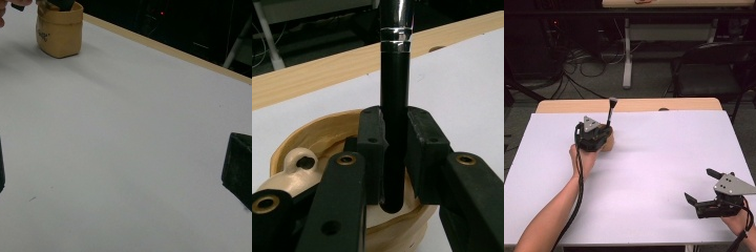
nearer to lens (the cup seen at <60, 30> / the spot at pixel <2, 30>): cup seen at <60, 30>
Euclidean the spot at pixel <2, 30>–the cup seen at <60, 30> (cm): 17.2
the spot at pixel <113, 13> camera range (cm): 213.7
